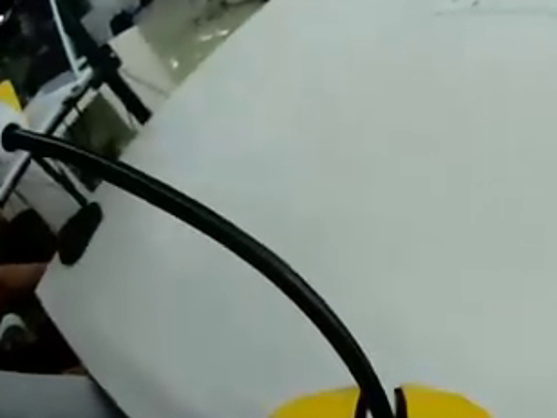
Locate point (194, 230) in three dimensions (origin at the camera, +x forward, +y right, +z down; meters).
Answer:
(0.388, -0.087, 0.022)

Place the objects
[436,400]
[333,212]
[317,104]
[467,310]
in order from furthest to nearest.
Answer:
[317,104], [333,212], [467,310], [436,400]

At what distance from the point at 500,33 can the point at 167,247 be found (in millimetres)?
444

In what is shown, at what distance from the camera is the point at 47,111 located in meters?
0.564

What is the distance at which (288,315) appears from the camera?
0.271m

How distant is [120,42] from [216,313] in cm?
187.3

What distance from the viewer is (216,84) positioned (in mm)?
612

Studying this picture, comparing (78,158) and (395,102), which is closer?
(78,158)

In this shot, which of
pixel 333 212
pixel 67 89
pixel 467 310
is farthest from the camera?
pixel 67 89

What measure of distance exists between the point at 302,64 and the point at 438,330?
41.3cm

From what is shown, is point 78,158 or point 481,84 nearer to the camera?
point 78,158

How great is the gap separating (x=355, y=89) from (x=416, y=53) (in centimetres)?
8.8

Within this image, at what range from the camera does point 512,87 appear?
0.969 ft

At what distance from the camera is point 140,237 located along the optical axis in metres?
0.435

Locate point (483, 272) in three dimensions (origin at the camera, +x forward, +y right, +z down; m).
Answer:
(0.214, 0.128, 0.041)

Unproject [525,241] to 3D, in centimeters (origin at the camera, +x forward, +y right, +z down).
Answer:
(20.9, 15.8, 2.2)

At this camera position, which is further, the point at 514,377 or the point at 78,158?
the point at 514,377

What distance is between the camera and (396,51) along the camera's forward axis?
42.1 cm

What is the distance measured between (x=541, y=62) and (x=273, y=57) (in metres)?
0.396

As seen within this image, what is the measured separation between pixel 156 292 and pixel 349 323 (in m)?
0.206

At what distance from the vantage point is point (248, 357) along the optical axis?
0.266 metres

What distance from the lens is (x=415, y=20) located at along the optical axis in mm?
455

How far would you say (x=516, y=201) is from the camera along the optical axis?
0.754ft
